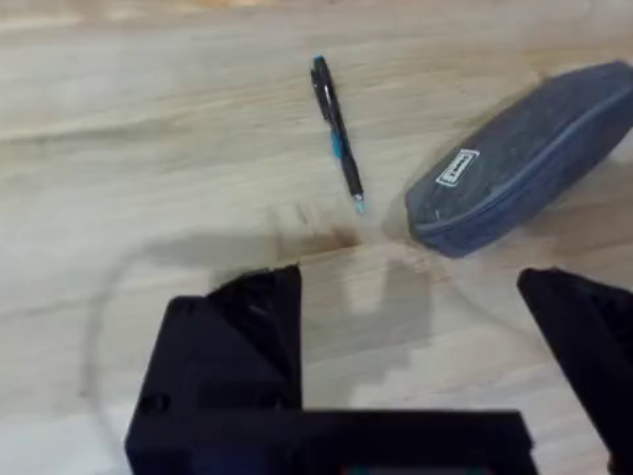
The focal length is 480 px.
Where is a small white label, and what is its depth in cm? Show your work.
Pixel: (451, 176)
Edge pixels: (444, 184), (471, 151)
Apparent size = √((471 - 444)² + (184 - 151)²) = 43 px
Real size ≈ 3.6 cm
Depth = focal length × real size / apparent size = 480 × 3.6 / 43 = 40.2 cm
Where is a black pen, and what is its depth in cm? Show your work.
Pixel: (322, 78)
Edge pixels: (315, 57), (360, 213)
Apparent size = √((360 - 315)² + (213 - 57)²) = 162 px
Real size ≈ 14.4 cm
Depth = focal length × real size / apparent size = 480 × 14.4 / 162 = 42.7 cm
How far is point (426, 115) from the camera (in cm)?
44.4
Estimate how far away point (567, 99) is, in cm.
38.4
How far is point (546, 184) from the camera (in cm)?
37.5
